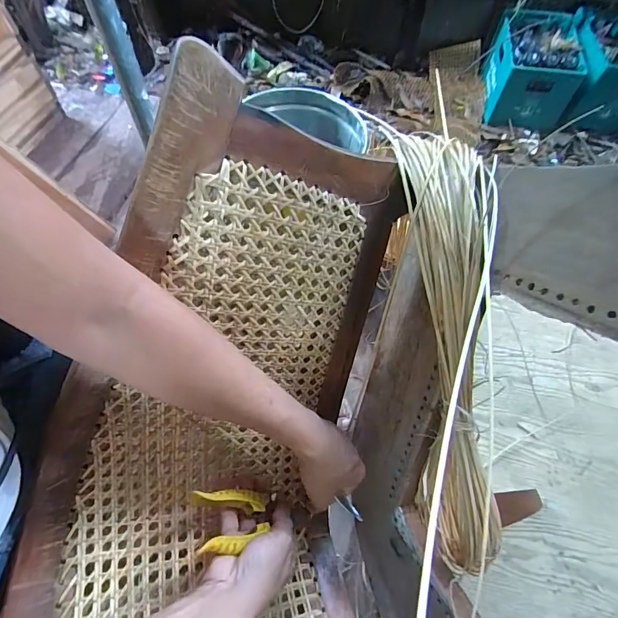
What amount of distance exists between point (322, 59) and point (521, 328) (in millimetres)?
1659

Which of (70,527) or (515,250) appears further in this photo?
(70,527)

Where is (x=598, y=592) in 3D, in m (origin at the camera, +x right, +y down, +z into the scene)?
(0.493, 0.482, 0.650)

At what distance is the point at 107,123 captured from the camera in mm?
1314

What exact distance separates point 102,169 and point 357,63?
132.9 cm

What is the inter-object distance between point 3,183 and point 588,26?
2148mm

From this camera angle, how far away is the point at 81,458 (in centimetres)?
37.8

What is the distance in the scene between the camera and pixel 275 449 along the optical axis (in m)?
0.45

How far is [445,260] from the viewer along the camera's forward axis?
35.3 centimetres

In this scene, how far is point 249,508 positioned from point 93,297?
278mm

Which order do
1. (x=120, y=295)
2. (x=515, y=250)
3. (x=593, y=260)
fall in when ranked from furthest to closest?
(x=515, y=250), (x=593, y=260), (x=120, y=295)

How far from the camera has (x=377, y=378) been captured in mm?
505

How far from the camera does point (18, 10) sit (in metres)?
1.81

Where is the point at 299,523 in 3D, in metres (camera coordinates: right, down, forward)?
(-0.011, 0.251, 0.448)

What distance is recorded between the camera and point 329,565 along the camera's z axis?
0.46 m

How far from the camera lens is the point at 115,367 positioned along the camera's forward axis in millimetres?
285

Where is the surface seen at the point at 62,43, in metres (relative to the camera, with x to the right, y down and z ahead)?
(-1.193, -1.287, 1.848)

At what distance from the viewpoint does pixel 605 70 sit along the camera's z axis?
1477 mm

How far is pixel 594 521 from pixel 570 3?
192.8 cm

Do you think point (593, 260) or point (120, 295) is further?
point (593, 260)

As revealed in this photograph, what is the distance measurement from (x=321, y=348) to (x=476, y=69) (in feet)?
6.04

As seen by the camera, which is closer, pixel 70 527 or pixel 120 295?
pixel 120 295

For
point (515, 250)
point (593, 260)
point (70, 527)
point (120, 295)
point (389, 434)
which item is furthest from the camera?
point (389, 434)
